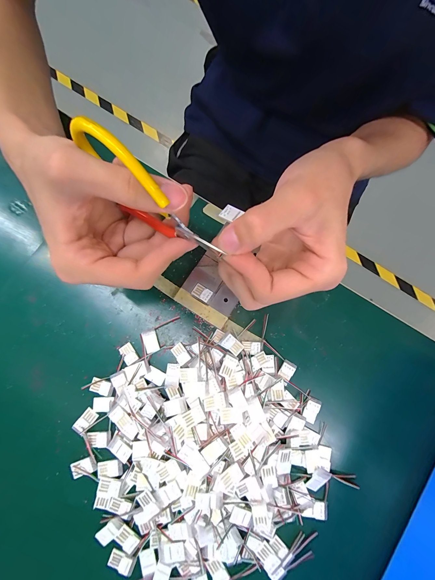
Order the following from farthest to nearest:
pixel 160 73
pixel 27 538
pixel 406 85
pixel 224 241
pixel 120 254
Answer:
pixel 160 73, pixel 406 85, pixel 27 538, pixel 120 254, pixel 224 241

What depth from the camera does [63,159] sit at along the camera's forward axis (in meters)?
0.126

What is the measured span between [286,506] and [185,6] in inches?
74.34

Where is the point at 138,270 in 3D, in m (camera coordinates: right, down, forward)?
(-0.049, -0.012, 0.155)

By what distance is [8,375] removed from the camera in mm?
216

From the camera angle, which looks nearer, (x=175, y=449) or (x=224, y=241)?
(x=224, y=241)

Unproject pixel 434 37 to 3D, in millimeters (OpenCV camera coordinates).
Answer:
(182, -212, 211)

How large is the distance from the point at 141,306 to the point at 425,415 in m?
0.271

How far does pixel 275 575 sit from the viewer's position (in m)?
0.188

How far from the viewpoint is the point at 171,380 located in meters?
0.211

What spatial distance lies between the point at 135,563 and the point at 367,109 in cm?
47.8

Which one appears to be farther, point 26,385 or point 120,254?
point 26,385

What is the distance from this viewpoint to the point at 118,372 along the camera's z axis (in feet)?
0.703

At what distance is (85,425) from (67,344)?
6.9 cm

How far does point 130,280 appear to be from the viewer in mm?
156

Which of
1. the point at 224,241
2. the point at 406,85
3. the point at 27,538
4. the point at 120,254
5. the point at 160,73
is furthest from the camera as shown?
the point at 160,73

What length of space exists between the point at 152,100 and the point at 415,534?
1.752 metres

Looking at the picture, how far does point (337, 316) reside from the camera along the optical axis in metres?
0.229

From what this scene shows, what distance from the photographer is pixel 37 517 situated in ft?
0.657

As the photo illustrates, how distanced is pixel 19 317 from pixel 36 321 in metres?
0.015

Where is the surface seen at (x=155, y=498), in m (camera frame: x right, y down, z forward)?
(-0.047, 0.157, 0.189)

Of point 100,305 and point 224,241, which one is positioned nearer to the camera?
point 224,241

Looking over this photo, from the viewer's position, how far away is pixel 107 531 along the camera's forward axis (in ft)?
0.632
